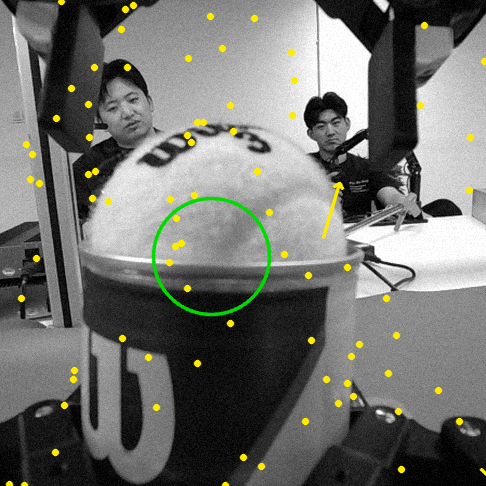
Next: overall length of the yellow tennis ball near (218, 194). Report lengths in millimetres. about 56 millimeters
